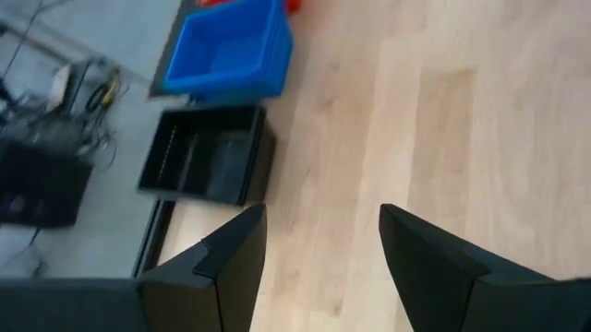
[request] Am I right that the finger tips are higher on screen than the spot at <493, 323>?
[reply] Yes.
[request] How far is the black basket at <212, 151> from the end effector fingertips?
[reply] About 0.315 m straight-line.
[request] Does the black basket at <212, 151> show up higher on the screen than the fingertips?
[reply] Yes.
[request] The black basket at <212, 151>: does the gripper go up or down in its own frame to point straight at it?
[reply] The gripper should go down.
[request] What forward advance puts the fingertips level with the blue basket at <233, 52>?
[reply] 0.370 m ahead.
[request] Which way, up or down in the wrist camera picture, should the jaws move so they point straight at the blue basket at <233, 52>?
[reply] Up.
